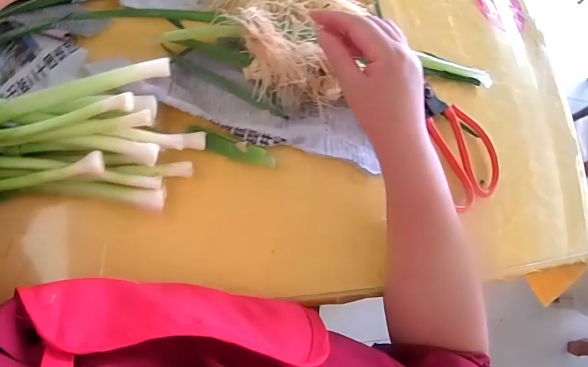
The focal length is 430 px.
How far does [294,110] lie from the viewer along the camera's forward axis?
39.5 cm

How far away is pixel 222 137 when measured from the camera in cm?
37.0

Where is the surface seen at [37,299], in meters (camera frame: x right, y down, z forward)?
(-0.159, 0.073, 0.229)

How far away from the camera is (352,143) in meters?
0.40

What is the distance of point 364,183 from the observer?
406 millimetres

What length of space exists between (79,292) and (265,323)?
0.13 meters

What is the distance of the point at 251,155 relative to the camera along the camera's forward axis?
37.1 cm

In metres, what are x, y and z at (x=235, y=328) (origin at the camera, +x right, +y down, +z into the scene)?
(-0.034, 0.090, 0.257)

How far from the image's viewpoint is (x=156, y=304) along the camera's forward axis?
0.25 metres

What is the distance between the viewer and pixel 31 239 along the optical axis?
321 millimetres

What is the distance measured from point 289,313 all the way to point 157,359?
0.12 meters

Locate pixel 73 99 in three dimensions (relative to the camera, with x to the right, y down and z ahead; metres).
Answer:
(-0.166, -0.068, 0.298)

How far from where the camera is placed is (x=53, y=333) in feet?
0.68

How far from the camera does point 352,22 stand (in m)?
0.31
